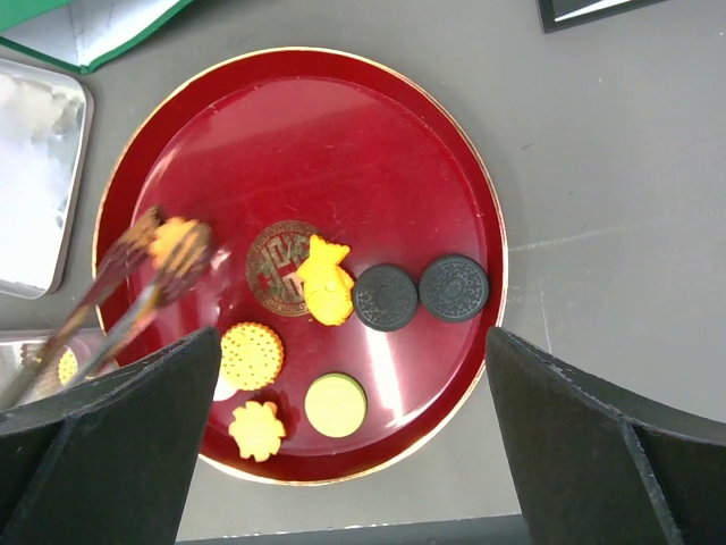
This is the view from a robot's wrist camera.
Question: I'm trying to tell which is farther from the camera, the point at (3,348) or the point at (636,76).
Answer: point at (3,348)

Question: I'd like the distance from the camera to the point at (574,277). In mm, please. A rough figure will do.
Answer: 292

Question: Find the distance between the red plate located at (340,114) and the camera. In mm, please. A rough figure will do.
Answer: 317

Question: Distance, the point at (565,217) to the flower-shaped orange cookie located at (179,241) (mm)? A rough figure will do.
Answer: 267

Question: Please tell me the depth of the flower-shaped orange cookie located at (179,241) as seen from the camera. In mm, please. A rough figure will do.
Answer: 317

